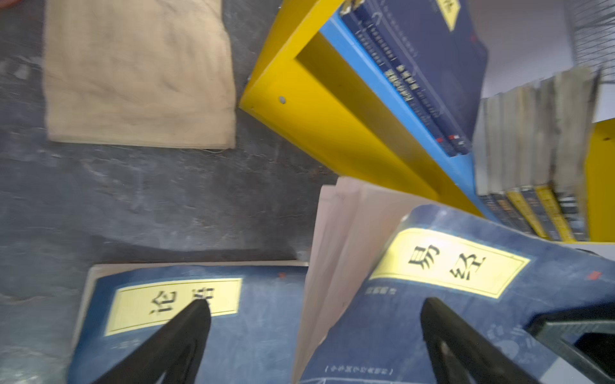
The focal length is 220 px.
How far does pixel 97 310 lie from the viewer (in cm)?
14.1

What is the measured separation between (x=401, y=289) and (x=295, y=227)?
17.5 centimetres

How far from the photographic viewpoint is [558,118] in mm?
253

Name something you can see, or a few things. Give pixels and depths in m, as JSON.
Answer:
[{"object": "flat book", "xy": [253, 335], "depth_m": 0.206}, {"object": "half-open book", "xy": [466, 299], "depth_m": 0.126}]

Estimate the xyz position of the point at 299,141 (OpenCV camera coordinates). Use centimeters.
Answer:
(-1.5, -5.9, 28.5)

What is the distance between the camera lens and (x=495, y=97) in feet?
1.036

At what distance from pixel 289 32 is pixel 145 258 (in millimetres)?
209

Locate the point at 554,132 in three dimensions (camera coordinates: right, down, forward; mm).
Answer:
(285, -62, 252)

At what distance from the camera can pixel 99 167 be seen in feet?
0.555

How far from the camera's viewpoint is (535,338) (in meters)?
0.138

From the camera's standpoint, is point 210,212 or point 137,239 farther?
point 210,212

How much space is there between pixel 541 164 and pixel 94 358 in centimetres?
44.4

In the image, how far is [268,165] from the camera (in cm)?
26.2

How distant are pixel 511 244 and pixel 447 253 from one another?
0.040 meters

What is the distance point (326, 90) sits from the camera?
33.0 cm

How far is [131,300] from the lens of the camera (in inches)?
6.10
